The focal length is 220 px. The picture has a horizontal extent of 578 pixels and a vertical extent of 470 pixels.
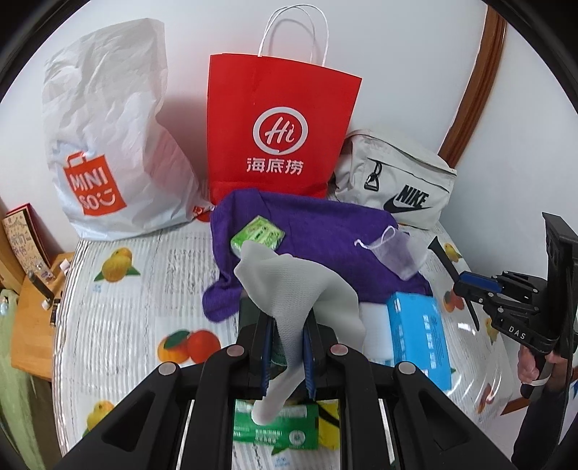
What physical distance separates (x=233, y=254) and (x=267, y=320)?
9.26 inches

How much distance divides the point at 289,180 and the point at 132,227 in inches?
10.98

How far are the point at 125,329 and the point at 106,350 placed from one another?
0.150 feet

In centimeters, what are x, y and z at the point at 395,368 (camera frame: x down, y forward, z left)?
(4.3, 6.5, -4.0)

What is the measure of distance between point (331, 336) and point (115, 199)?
0.297 m

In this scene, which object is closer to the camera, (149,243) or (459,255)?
(149,243)

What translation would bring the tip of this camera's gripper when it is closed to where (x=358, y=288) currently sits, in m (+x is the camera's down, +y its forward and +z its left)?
(0.025, 0.209, -0.118)

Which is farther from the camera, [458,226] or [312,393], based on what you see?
[458,226]

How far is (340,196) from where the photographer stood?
47.7 centimetres

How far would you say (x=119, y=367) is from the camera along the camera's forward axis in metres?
0.193

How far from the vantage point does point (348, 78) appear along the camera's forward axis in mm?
249

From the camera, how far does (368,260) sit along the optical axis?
382 mm

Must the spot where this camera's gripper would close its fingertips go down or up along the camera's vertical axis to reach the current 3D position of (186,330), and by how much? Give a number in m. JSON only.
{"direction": "down", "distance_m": 0.066}

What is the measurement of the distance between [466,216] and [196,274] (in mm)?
789

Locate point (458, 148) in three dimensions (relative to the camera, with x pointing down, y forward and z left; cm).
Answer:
(-34.2, 50.9, -57.4)

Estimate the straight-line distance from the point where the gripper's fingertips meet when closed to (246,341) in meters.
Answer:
0.047

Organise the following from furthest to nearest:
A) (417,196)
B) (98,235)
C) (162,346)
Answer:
(417,196) → (98,235) → (162,346)

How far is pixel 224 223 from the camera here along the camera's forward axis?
1.073 ft

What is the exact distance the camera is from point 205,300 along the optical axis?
23.9cm

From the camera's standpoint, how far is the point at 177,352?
9.08 inches

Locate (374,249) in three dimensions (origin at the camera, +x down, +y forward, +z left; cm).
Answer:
(-0.4, 40.0, -16.9)

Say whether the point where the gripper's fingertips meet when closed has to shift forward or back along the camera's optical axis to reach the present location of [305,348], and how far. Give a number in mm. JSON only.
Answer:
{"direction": "back", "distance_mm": 41}

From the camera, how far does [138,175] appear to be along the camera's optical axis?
21.7cm

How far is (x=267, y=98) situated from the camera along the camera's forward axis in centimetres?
26.0

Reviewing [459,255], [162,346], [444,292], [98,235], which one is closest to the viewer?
[162,346]

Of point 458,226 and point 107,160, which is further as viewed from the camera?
point 458,226

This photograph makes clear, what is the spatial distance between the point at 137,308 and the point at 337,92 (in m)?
0.427
